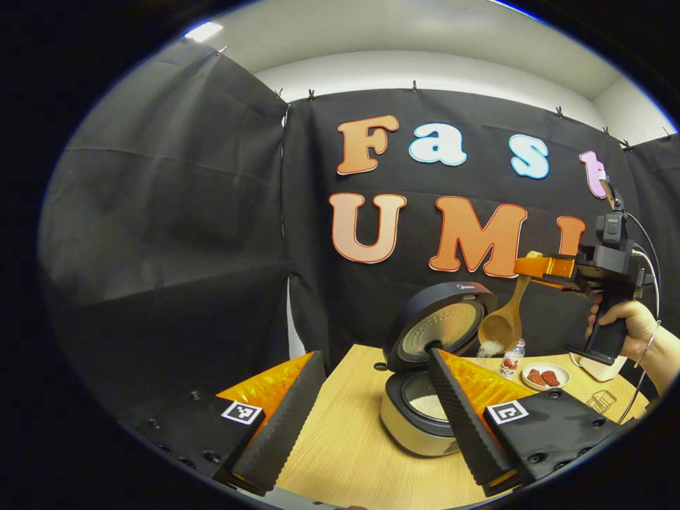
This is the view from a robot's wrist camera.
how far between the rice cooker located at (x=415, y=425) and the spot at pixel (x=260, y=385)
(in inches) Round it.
14

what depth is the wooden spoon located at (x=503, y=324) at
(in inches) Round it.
12

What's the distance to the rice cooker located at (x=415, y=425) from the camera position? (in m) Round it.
0.27

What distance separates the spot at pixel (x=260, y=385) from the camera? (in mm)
99

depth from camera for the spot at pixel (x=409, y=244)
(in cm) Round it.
81

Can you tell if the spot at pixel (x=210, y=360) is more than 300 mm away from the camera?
Yes.

